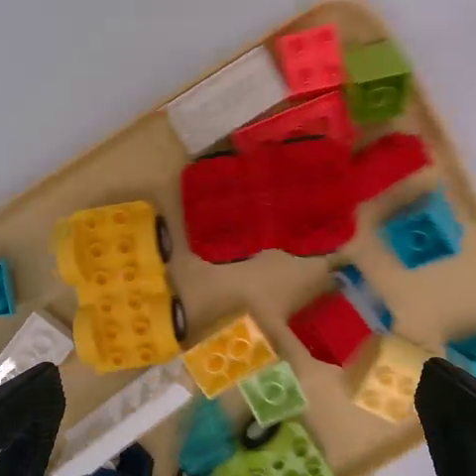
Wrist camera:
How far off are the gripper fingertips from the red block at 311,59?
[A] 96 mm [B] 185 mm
B
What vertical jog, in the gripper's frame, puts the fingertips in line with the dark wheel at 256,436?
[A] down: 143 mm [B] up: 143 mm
A
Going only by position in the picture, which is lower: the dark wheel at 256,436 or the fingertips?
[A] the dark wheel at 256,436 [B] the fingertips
A
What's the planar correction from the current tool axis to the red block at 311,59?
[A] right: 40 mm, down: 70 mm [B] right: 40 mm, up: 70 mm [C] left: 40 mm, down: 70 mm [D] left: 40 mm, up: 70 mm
B
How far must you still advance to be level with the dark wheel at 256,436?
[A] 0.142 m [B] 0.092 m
B
